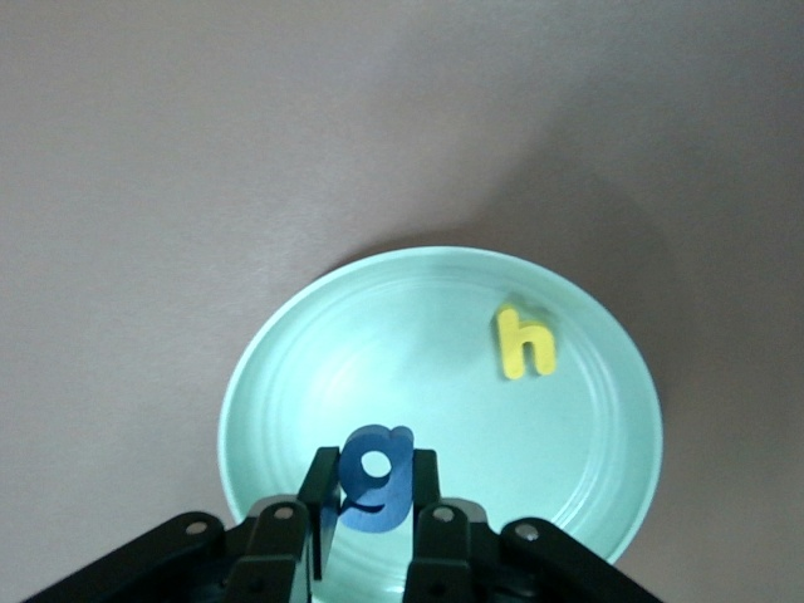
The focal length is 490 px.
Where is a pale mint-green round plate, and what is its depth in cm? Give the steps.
Location: (386, 342)
Edges: (234, 370), (660, 417)
Apparent size = sqrt((660 - 234)^2 + (417 - 370)^2) = 429 px
Real size ≈ 18.5 cm
Distance from the camera = focal length * real size / apparent size = 490 * 18.5 / 429 = 21.1 cm
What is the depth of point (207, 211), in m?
0.220
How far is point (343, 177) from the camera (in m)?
0.215
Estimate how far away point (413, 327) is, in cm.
22.7
